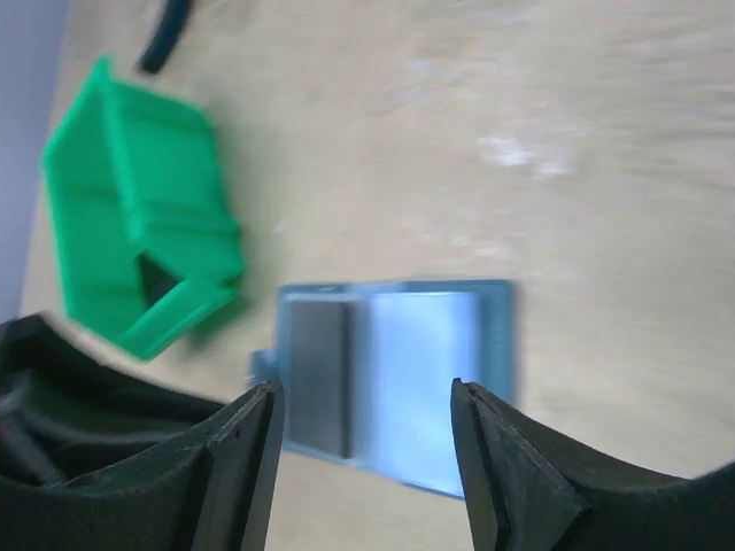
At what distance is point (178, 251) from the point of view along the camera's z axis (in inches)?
12.23

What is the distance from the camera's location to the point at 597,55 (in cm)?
20.8

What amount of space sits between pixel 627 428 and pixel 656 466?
1.6cm

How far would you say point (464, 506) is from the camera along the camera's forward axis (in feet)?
0.776

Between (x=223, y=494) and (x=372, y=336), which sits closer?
(x=223, y=494)

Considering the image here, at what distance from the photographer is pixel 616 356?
0.197 meters

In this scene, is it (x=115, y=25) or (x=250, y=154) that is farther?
(x=115, y=25)

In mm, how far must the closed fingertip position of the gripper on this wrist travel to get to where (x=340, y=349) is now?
143

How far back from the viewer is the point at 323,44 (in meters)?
0.314

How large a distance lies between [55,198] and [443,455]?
0.344 meters

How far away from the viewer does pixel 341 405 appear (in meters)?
0.287

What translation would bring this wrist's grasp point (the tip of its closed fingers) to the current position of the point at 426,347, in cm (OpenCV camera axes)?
(3.0, 0.8, 10.6)

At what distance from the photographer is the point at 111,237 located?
15.79 inches

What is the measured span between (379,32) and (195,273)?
180 millimetres

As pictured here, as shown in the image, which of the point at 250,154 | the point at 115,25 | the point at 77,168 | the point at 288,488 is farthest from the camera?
the point at 115,25

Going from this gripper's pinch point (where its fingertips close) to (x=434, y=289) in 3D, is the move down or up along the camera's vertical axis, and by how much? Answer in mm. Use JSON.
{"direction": "up", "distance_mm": 21}

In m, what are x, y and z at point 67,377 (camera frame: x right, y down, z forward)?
(-0.148, 0.050, 0.245)

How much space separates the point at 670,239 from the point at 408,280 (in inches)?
4.82

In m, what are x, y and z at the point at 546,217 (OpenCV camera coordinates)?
(0.079, -0.025, 0.219)

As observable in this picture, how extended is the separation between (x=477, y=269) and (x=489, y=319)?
2.5 centimetres

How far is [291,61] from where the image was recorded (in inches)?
13.10

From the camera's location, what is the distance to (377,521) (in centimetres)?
26.9

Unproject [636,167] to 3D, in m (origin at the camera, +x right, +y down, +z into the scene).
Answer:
(0.107, -0.043, 0.196)

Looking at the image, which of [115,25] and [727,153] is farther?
[115,25]

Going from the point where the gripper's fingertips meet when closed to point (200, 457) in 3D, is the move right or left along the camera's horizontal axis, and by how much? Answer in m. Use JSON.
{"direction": "left", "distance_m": 0.028}

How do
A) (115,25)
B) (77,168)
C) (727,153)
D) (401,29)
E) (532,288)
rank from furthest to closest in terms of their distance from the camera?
(115,25) → (77,168) → (401,29) → (532,288) → (727,153)

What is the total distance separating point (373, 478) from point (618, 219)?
18.2cm
